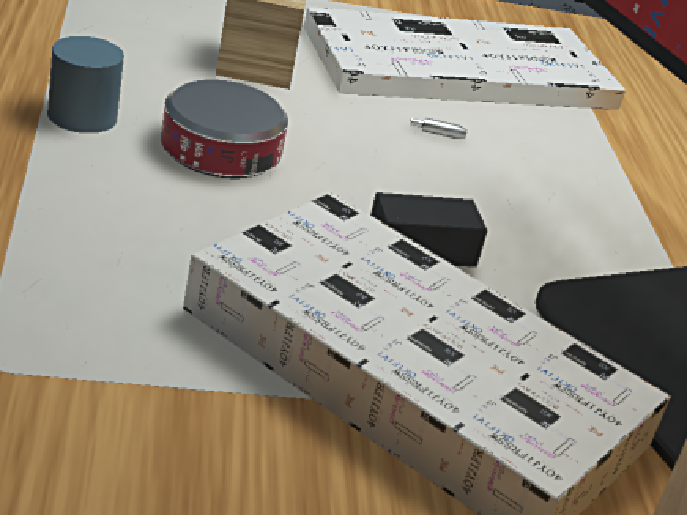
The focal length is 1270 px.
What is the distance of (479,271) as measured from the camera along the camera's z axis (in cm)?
82.8

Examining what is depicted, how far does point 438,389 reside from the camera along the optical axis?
65.3 cm

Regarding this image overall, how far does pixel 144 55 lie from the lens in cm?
99.5

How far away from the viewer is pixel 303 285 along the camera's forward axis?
0.71 m

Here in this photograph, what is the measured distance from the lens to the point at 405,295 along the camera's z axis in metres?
0.72

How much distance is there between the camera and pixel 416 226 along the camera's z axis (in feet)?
2.64

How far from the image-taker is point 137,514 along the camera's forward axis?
0.60 m

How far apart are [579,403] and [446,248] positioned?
0.18 meters

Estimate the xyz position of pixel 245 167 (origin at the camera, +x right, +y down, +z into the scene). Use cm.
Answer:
(-6.6, -6.1, 86.0)

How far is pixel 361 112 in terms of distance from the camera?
0.99 metres

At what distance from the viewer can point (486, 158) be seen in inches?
37.95

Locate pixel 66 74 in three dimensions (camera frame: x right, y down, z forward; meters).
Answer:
(-0.184, -0.122, 0.856)

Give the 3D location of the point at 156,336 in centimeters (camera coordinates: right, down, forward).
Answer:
(-10.3, 4.4, 71.0)
